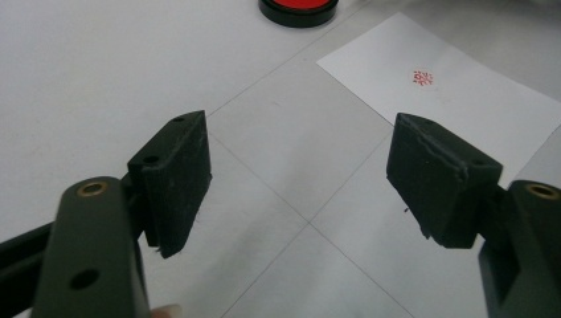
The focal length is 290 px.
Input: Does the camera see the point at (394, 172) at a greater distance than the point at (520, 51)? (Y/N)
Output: N
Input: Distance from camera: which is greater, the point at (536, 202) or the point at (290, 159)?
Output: the point at (290, 159)
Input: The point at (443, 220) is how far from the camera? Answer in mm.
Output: 82 mm
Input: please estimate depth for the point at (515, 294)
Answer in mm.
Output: 58 mm
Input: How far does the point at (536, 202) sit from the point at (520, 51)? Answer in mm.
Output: 241 mm
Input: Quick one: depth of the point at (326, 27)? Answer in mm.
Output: 238 mm
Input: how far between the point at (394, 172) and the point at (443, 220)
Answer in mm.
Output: 30 mm
